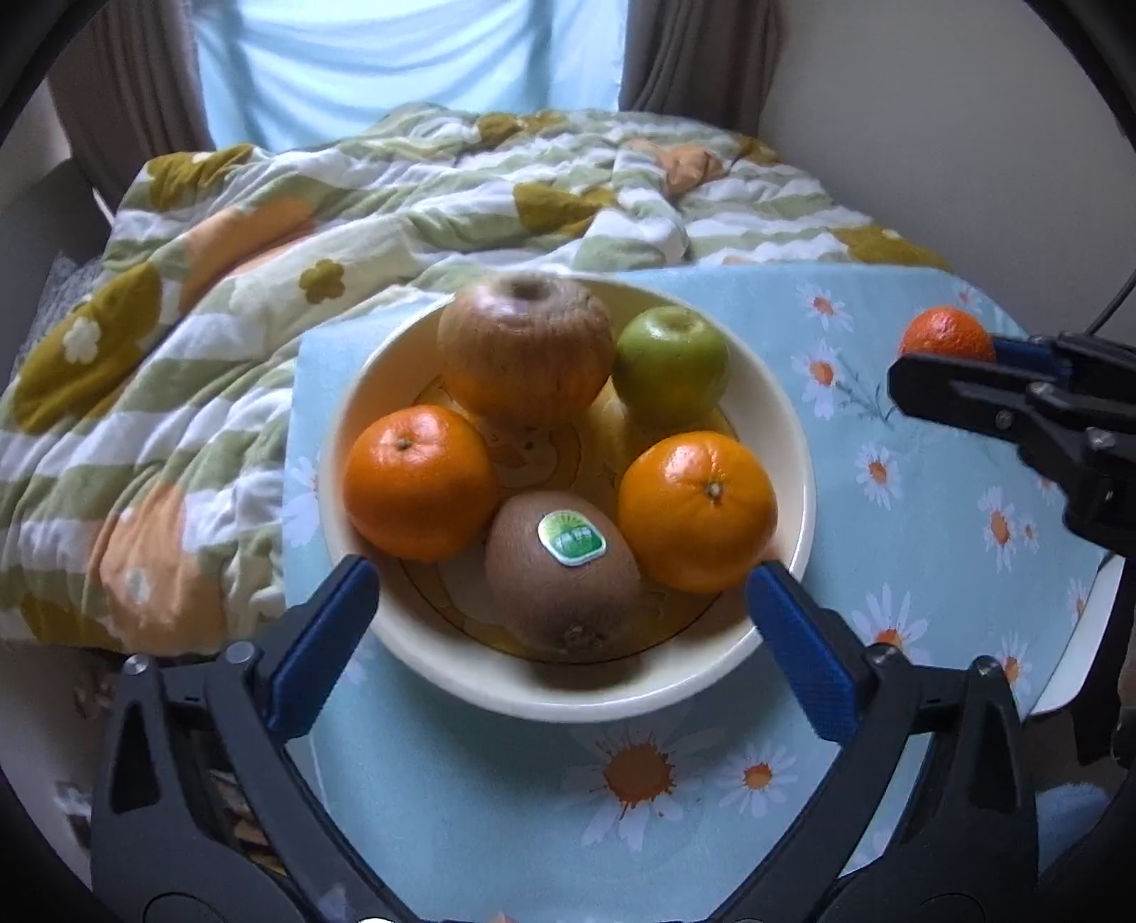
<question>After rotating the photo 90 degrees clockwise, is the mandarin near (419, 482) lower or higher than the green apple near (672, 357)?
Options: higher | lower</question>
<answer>higher</answer>
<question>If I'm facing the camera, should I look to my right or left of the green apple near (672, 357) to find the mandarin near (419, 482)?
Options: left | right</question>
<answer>right</answer>
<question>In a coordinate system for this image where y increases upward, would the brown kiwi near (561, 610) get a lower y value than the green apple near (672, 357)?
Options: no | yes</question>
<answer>yes</answer>
